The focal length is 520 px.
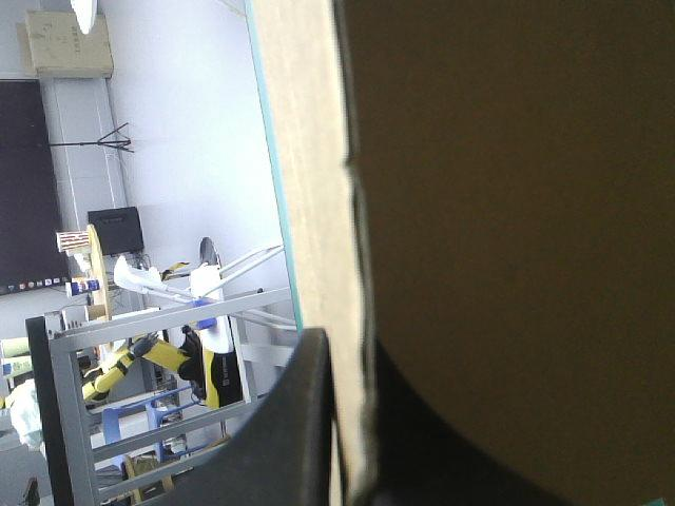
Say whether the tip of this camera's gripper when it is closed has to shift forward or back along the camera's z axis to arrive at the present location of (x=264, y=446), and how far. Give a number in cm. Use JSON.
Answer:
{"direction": "back", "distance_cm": 4.8}

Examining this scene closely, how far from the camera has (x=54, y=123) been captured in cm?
449.0

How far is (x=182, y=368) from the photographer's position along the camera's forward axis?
3.28 m

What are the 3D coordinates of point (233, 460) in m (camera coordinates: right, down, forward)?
(-0.013, 0.031, 0.069)

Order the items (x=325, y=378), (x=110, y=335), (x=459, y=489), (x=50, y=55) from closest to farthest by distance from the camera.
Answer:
(x=459, y=489), (x=325, y=378), (x=110, y=335), (x=50, y=55)

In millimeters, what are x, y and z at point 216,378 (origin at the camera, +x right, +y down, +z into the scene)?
(-676, 885, 3037)

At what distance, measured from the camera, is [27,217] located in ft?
14.25

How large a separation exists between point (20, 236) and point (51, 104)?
1.15m

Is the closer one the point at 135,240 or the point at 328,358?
the point at 328,358

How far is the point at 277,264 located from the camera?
2360 mm

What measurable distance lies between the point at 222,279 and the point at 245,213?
49.8 cm

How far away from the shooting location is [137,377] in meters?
4.23

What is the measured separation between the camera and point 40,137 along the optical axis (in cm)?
442.8

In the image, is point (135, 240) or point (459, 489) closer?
point (459, 489)

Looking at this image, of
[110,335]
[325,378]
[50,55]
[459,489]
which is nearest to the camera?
[459,489]

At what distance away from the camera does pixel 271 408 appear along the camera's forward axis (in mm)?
83

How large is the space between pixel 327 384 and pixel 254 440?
0.03m

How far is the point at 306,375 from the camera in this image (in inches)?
3.63

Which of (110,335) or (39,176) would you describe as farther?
(39,176)

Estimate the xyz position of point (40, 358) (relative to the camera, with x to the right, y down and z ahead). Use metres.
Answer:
(-0.775, 0.351, 1.396)

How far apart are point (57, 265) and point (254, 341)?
2612mm

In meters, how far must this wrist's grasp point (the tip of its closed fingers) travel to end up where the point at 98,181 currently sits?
4.98

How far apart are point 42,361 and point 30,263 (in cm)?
339.6

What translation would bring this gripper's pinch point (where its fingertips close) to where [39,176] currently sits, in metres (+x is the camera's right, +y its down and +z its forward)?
(-2.457, -0.452, 4.285)

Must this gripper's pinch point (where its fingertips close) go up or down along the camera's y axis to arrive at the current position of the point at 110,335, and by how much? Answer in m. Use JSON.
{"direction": "down", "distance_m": 0.285}

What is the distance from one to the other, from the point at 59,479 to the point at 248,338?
1.38 meters

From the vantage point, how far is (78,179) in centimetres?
455.5
